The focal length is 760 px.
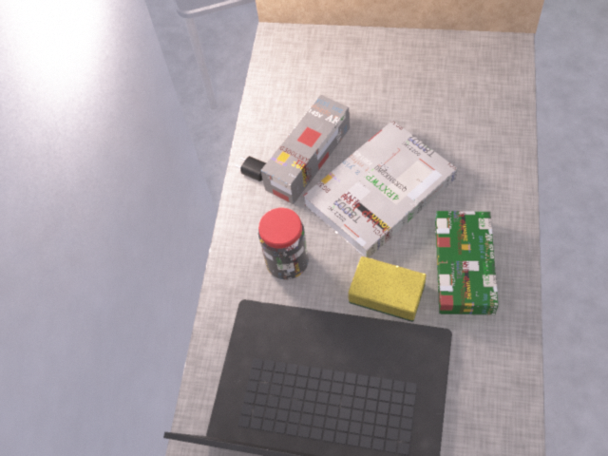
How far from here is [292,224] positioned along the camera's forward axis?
1214 mm

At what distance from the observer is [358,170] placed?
136.7 cm

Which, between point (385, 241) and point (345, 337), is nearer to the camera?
point (345, 337)

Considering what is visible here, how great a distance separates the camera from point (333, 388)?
1.191 m

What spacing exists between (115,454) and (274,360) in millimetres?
625

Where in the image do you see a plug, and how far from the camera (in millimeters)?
(252, 167), 1398 millimeters

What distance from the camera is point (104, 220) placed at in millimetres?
1494

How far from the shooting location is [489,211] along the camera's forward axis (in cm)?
130.1

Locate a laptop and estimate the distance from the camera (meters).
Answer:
(328, 385), 1.194 meters

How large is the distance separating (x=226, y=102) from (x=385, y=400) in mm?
1698

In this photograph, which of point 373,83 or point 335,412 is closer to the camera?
point 335,412

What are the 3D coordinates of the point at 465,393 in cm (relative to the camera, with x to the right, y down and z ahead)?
(25.3, 25.9, 118.4)

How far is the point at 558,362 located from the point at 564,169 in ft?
2.145

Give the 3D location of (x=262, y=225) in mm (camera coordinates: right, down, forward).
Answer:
(-66, -4, 1217)

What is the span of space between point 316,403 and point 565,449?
3.591 feet

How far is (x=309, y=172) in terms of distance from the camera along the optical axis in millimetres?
1375

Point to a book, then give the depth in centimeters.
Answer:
[380,188], 134.5 centimeters

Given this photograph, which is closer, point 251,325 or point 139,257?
point 251,325

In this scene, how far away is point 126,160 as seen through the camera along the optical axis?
1.586 m

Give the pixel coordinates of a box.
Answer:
[306,149]

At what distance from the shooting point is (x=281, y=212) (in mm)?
1227
